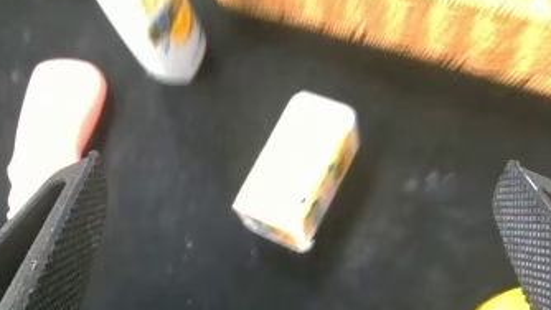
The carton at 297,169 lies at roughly 30.0cm from the camera.
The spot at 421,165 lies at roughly 32.8cm from the camera.
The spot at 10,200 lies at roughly 35.6cm from the camera.
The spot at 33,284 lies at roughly 8.5cm from the camera.
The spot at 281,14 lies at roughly 39.7cm from the camera.
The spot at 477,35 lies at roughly 32.3cm from the camera.
